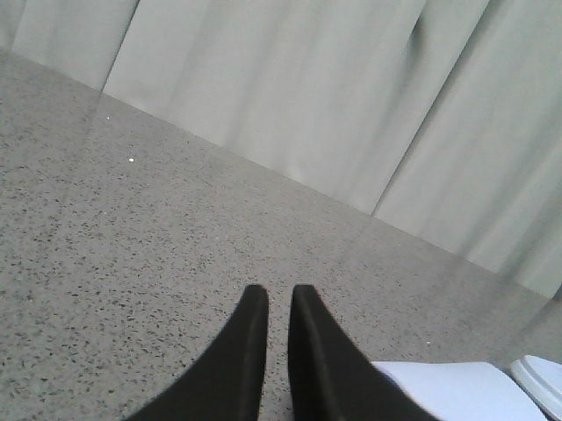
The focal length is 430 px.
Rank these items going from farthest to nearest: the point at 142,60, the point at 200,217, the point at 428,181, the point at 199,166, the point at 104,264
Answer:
the point at 428,181 → the point at 142,60 → the point at 199,166 → the point at 200,217 → the point at 104,264

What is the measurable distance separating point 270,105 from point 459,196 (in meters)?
0.35

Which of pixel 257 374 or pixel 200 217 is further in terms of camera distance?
pixel 200 217

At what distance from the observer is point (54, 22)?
55.3cm

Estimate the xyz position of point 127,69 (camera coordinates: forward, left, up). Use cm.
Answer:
(57.9, 20.4, 16.4)

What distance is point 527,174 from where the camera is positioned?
27.36 inches

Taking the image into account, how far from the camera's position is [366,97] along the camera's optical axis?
62.8 centimetres

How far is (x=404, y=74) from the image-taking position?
627 mm

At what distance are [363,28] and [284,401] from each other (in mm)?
497

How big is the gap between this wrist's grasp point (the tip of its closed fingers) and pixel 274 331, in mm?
185

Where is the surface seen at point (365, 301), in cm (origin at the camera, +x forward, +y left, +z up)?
(40.1, -7.8, -10.0)

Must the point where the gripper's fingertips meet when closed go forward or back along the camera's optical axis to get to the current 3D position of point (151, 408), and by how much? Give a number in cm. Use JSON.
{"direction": "back", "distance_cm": 5.4}

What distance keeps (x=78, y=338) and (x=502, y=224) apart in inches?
26.82

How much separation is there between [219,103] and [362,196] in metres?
0.26

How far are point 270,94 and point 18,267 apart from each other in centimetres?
44.8

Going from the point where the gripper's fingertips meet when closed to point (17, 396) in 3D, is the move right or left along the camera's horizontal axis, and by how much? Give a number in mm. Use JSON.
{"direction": "left", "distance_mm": 104}

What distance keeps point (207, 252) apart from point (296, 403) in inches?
9.91

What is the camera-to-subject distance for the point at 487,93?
63.1 centimetres

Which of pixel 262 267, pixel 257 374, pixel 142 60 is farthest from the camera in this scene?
pixel 142 60

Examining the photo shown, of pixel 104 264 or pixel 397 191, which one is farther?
pixel 397 191

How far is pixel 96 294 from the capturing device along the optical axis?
24.3 cm

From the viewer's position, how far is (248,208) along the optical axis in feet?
1.53

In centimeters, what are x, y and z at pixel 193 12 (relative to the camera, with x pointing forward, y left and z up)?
(55.7, 11.2, 23.1)

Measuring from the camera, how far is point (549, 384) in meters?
0.36

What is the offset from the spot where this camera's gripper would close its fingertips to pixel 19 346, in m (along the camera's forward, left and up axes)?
(0.075, 0.114, -0.034)

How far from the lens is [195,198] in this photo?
0.42 metres

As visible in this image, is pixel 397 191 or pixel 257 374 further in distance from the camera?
pixel 397 191
